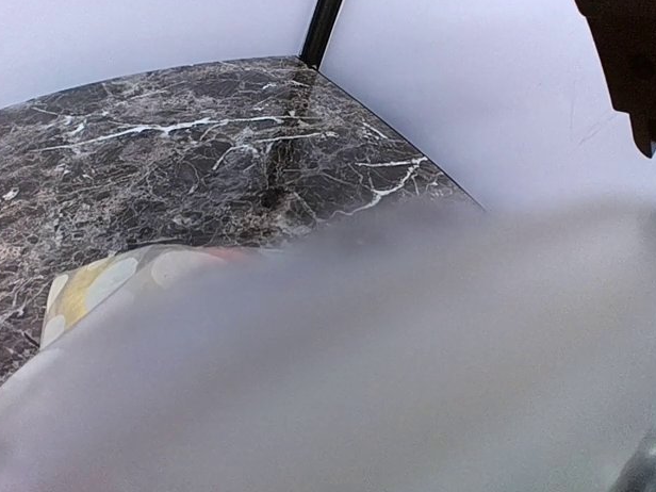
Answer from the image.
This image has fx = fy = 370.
(1) Report the depth value at the spot at pixel (366,177). (in inches) Round it. Answer in JSON.
Solution: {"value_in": 15}
(2) What's the as-the-crow-flies distance from the spot at pixel (493,214) to the spot at pixel (366,177) in inches? Round it. Answer in JSON.
Solution: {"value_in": 9}
(3) If I drew a straight line from the spot at pixel (570,153) to the spot at pixel (444,199), how long would it be in inches? Round it. Answer in JSON.
Solution: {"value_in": 7}
(4) I'd like to know the distance between the spot at pixel (493,117) and the spot at pixel (575,197). (in inches) Round it. Answer in JSON.
Solution: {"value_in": 6}
(5) Quick one: the spot at pixel (575,197) or the spot at pixel (493,214), which is farther out from the camera? Answer in JSON.
Solution: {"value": "spot at pixel (493,214)"}
(6) Does the camera see the spot at pixel (570,153) at a greater distance than the spot at pixel (493,117)? Answer in JSON.
Solution: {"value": false}
(7) depth check: the spot at pixel (28,241) beyond the spot at pixel (444,199)? Answer in JSON.
Solution: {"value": false}
